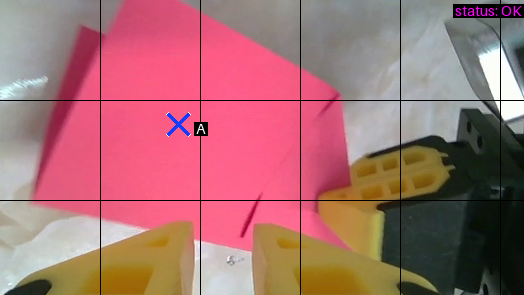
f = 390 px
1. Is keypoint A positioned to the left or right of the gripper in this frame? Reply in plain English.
Left for keypoint A.
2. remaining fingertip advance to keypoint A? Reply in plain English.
Roughly 6 centimetres.
